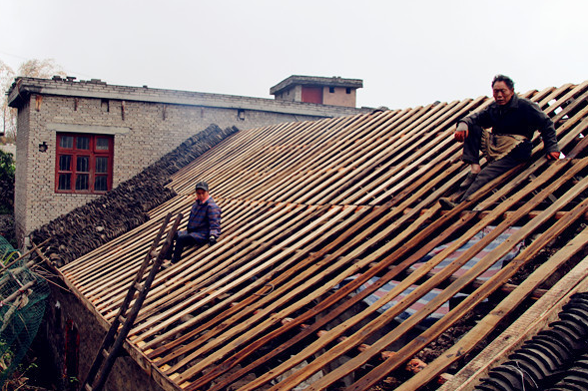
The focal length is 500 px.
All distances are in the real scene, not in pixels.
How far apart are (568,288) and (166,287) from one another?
15.3 feet

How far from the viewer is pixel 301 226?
245 inches

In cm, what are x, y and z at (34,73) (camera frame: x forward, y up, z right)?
(4597, 1148, -2436)

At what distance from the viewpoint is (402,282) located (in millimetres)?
3807

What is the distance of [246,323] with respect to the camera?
4.45 meters

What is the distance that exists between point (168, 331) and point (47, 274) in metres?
6.75

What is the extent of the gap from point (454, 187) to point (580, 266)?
2.24 metres

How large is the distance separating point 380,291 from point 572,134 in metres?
2.48

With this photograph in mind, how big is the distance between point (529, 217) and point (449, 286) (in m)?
1.03

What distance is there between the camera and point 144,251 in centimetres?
844

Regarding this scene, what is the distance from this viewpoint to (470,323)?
3.32m

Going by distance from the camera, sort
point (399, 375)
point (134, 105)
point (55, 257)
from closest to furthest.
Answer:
point (399, 375) < point (55, 257) < point (134, 105)

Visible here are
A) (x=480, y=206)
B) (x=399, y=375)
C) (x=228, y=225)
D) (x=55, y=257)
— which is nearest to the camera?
(x=399, y=375)

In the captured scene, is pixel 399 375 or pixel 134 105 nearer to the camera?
pixel 399 375

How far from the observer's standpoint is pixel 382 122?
28.7 ft

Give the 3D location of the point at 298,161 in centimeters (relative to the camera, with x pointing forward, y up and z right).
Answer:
(923, 63, 9)

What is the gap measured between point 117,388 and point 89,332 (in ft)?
6.78

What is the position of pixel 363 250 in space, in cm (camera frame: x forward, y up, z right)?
(472, -52, 65)

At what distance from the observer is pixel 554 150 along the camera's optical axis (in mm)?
4655

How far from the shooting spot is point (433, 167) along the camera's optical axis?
5910mm

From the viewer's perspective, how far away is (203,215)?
707 cm

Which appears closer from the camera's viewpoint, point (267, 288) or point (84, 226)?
point (267, 288)

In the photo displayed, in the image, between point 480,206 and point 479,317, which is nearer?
point 479,317
